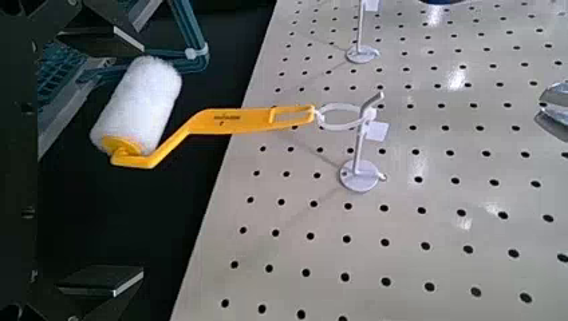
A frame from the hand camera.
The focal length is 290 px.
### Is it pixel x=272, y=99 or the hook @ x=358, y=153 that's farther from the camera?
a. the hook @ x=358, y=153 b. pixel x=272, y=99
b. pixel x=272, y=99

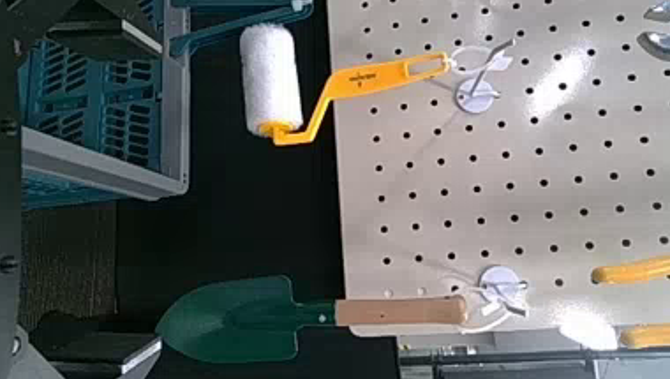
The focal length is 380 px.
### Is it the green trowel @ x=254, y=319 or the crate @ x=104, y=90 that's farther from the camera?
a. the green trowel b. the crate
b. the crate

